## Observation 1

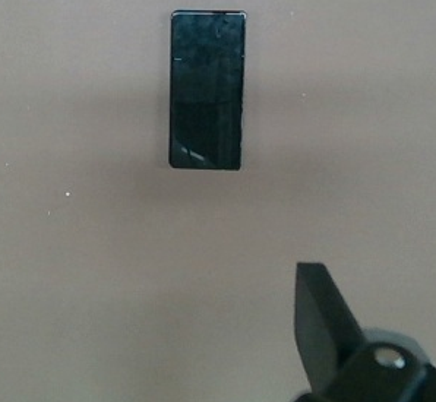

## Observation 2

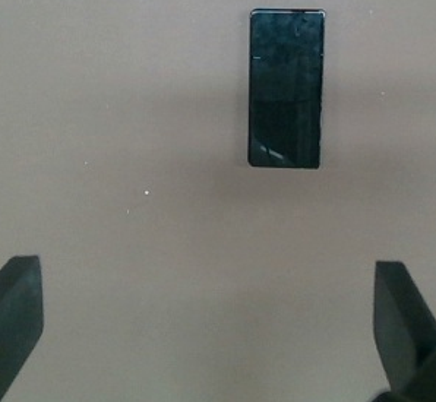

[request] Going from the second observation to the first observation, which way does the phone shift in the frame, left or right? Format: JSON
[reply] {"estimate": "left"}
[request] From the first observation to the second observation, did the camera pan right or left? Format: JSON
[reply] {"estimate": "left"}
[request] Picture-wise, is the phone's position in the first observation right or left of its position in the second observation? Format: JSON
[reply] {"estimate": "left"}
